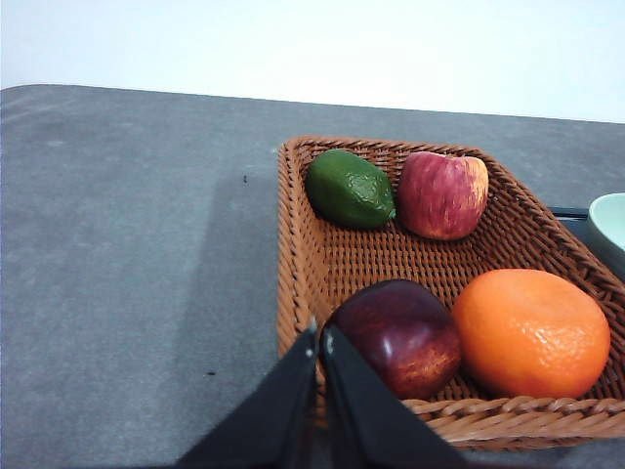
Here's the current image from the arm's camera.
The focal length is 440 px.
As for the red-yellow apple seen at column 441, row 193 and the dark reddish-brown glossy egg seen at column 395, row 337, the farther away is the red-yellow apple.
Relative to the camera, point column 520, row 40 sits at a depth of 0.69 m.
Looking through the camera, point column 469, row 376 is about 0.25 m away.
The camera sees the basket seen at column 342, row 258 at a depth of 0.34 m.
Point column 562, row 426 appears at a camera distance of 0.17 m.
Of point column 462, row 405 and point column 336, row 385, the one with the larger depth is point column 462, row 405.
